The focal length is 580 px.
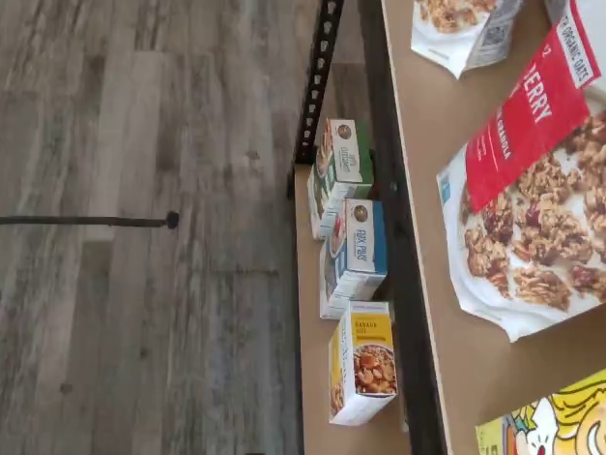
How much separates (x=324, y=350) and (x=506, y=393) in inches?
27.34

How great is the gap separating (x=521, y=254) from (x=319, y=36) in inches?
26.54

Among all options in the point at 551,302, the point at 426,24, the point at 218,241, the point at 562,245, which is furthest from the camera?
the point at 218,241

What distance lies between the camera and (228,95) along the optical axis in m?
1.358

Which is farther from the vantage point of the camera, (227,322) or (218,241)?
(218,241)

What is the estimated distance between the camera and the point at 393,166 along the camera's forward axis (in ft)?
1.385

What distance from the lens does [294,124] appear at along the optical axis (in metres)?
1.337

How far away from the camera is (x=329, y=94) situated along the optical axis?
4.620ft

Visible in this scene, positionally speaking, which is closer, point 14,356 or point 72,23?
point 14,356

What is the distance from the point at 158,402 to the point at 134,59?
801 millimetres

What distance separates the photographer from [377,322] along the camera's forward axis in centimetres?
82.0

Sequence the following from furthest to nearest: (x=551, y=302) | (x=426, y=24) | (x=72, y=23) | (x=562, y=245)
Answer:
(x=72, y=23)
(x=426, y=24)
(x=551, y=302)
(x=562, y=245)

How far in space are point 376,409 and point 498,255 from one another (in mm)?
590

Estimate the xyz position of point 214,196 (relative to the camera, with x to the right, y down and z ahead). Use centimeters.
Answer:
(-18.5, -6.5, 121.7)

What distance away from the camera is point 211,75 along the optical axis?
54.46 inches

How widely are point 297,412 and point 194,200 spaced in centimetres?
47.4

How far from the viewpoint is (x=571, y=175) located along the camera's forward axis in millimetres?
259

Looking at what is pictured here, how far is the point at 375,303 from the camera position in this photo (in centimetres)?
83.5

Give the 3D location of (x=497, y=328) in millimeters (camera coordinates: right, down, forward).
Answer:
(114, 59, 340)

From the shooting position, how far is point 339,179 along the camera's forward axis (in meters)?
0.918

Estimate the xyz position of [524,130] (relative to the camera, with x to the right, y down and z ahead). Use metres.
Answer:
(0.110, -0.048, 0.291)

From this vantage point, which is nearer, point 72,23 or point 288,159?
point 288,159

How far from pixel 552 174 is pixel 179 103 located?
1160 mm
